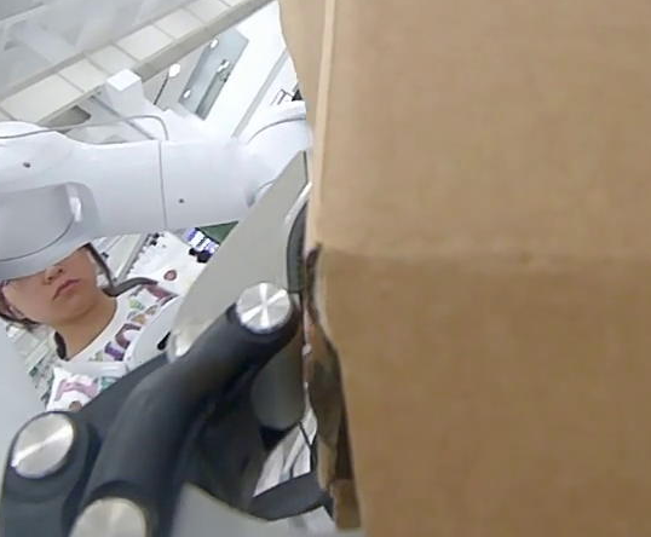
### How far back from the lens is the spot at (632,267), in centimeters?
6.0 cm

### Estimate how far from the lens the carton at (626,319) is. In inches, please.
2.4 in

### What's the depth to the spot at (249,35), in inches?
239.9 in

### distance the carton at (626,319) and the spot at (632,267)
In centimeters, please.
0.6 cm

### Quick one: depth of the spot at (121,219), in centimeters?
57.2 cm

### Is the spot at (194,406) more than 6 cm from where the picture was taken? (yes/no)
yes

